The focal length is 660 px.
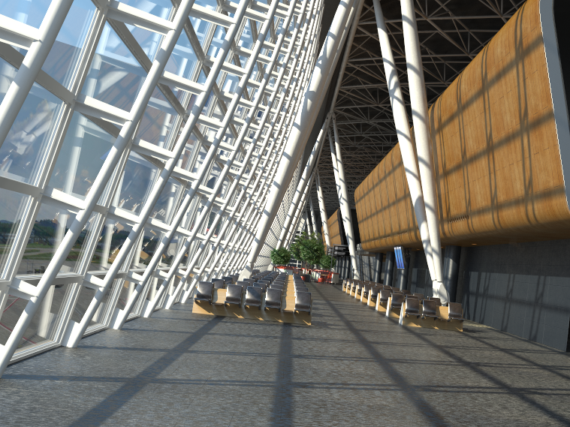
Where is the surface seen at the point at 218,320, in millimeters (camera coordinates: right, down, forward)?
(-1672, 2701, 16557)

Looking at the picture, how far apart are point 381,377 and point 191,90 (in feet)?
17.5

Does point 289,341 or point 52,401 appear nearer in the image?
point 52,401

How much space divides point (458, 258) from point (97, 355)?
21.8 meters

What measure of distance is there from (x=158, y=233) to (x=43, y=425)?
30.3ft

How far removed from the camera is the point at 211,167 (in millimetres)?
18376

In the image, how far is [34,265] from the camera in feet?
26.7

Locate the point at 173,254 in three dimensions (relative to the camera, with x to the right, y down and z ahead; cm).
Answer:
(-297, 108, 1744)

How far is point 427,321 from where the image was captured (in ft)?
68.9

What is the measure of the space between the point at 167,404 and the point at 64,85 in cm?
367

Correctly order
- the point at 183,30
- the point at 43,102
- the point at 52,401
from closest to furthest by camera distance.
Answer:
the point at 52,401 < the point at 43,102 < the point at 183,30

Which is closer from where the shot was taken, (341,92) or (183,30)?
(183,30)

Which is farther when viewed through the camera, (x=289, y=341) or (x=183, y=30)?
(x=289, y=341)

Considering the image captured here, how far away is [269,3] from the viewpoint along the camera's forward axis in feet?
61.2

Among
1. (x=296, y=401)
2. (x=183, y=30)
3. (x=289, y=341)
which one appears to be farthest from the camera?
(x=289, y=341)

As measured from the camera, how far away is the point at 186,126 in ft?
33.5

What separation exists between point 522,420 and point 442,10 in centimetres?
3673

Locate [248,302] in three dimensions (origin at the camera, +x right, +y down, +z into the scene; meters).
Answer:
(-1.00, 2.43, 17.87)

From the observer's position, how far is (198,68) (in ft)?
42.9

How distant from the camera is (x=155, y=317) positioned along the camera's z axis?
611 inches

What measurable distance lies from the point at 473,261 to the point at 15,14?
2429cm

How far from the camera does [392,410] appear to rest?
7867mm

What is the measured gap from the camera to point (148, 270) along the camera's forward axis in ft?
41.8
